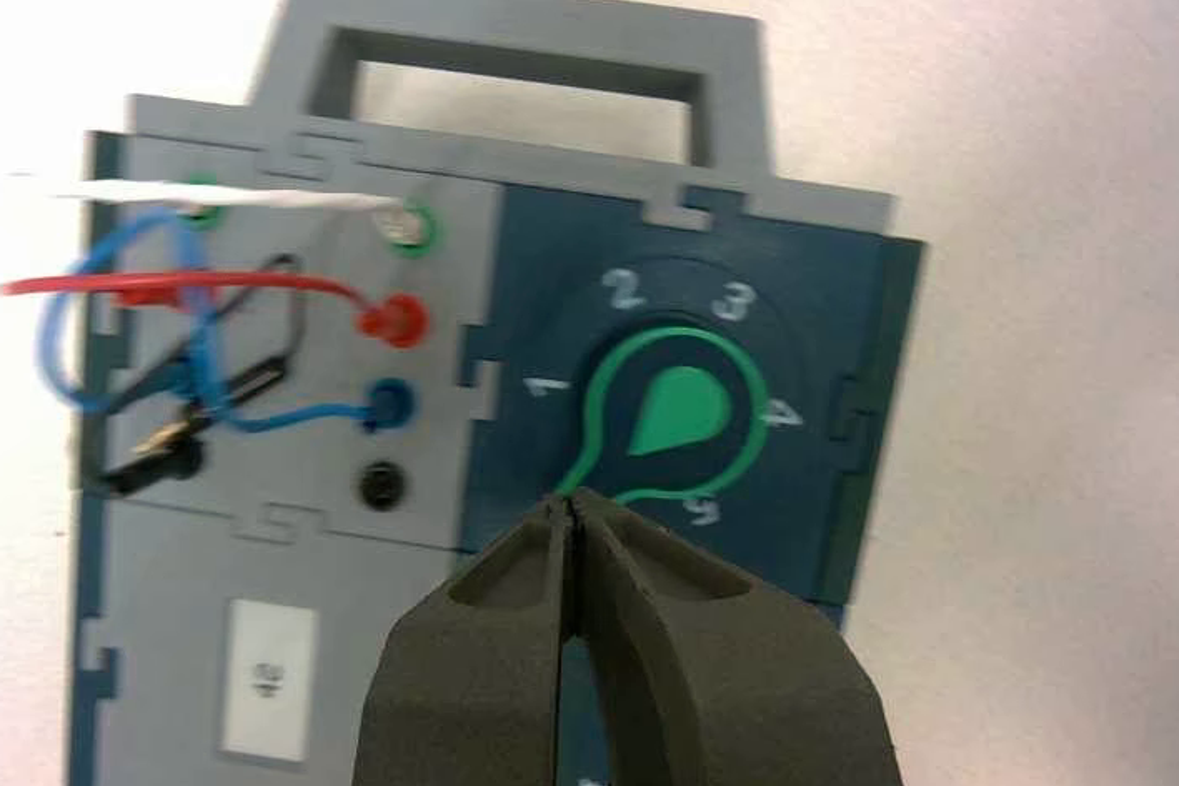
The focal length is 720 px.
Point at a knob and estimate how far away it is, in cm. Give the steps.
Position in the image: (681, 410)
Edge pixels: (581, 400), (765, 433)
Size in the image = sqrt((765 - 581)**2 + (433 - 400)**2) = 187 px
Physical size ~ 4.4 cm
Distance from the camera = focal length * physical size / size in the image = 720 * 4.4 / 187 = 16.9 cm
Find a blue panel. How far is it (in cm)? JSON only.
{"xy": [843, 327], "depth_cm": 18.6}
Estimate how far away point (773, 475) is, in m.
0.19
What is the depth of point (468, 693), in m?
0.07
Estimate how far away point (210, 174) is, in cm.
18.6
